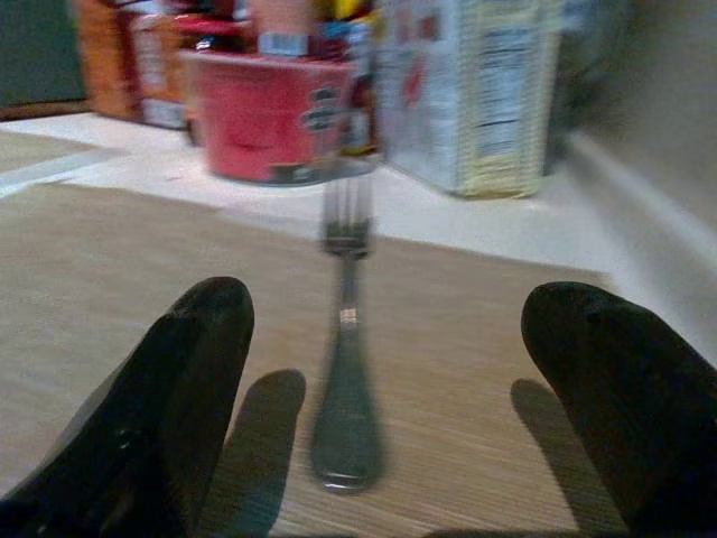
(1) What's the 3D distance the spot at (x=411, y=251) to the fork at (x=342, y=370)? Round it.
Solution: 11 centimeters
(2) Compute the norm of the vector from the spot at (x=264, y=430) to the spot at (x=142, y=124). Round it.
Solution: 48 centimeters
(3) How much distance separates the camera from the fork at (x=342, y=370)? Round it.
Solution: 14 centimeters
(4) How far into the scene is the spot at (x=264, y=430), counting from the camera? Round it.
Solution: 12 centimeters
(5) depth from camera for the spot at (x=406, y=81)
Round it.
Solution: 36 centimeters
